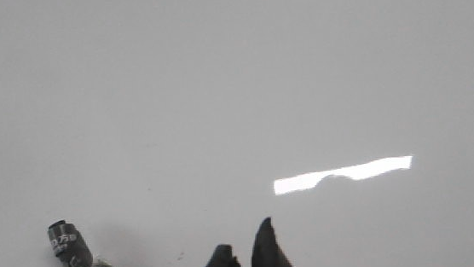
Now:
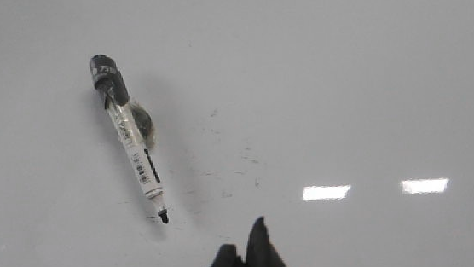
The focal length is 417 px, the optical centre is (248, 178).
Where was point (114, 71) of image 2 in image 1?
[75, 237]
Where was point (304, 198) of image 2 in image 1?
out of view
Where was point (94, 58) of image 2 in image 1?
[52, 227]
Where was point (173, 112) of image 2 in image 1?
[139, 260]
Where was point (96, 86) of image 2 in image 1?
[57, 255]
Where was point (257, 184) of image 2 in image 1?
out of view
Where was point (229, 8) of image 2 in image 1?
[184, 148]
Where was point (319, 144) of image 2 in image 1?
out of view
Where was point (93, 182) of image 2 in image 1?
out of view
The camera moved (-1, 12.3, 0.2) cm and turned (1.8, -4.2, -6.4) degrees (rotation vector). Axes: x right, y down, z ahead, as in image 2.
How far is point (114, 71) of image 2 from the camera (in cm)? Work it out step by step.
Same point in image 1: (75, 237)
Lens distortion: small
With the camera's turn undone = (75, 237) rotated by (-1.8, 4.2, 6.4) degrees = (103, 231)
Parallax in y = 231 − 71 = 160 px
Pixels from centre = 231 − 178 = 53 px
Depth = (focal length × move down − pixels from centre × move ahead) / parallax = (417 × 12.3 − 53 × 0.2) / 160 = (5129.1 − 10.6) / 160 = 5118.5 / 160 = 32.0 cm
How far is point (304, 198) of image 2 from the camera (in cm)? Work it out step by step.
Same point in image 1: out of view, so can't triangulate
Depth by eye ≈ 32.7 cm
